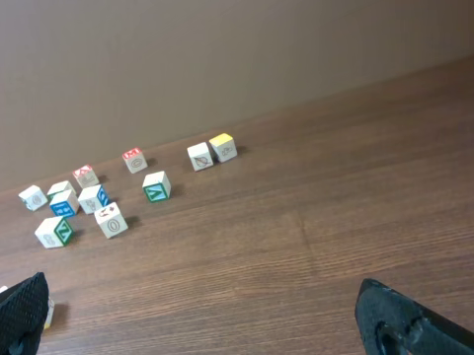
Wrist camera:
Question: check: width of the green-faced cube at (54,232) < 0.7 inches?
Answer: No

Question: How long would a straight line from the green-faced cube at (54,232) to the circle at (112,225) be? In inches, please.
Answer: It comes to 3.1 inches.

